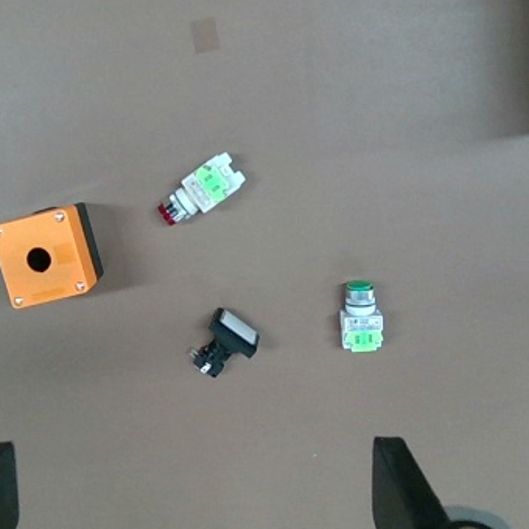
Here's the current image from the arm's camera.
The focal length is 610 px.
For the orange box, the width is 84 mm.
